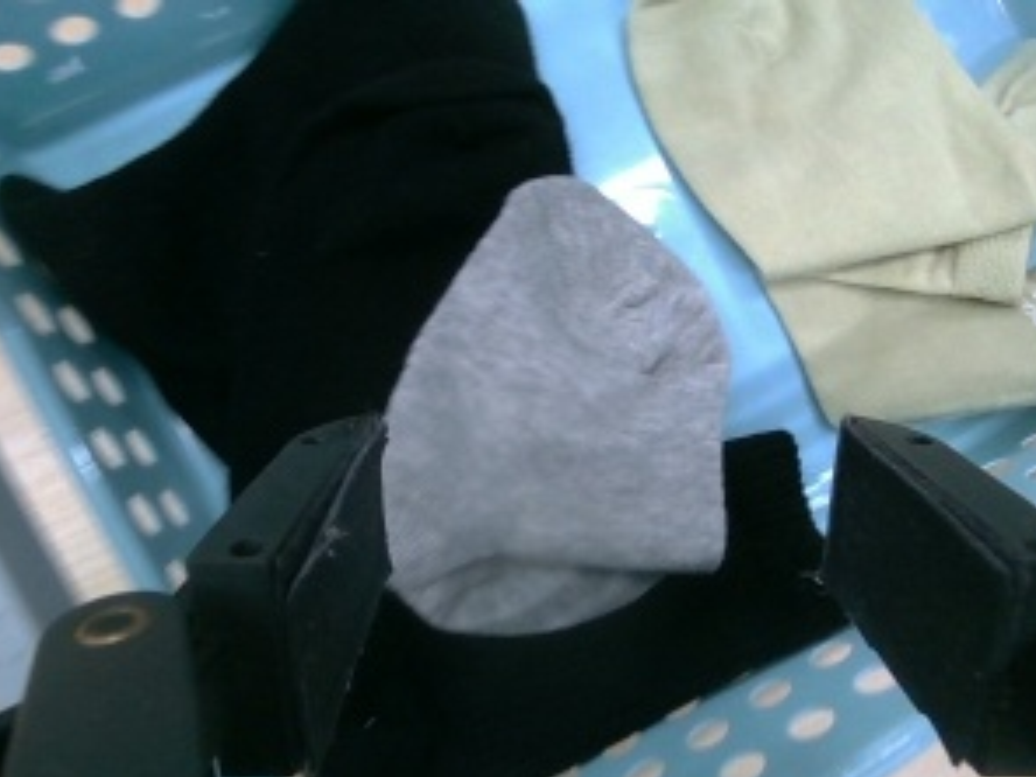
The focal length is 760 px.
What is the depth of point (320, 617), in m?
0.077
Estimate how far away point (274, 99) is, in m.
0.178
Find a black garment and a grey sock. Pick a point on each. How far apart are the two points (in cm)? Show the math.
Black garment: at (260, 253), depth: about 17.2 cm
Grey sock: at (558, 400), depth: about 16.4 cm
Offset in the image plane: about 7.5 cm
Depth offset = 17.2 - 16.4 = 0.8 cm
Distance = sqrt(offset in the image plane^2 + depth offset^2) = sqrt(7.5^2 + 0.8^2) = 7.5 cm
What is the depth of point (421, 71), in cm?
18.0
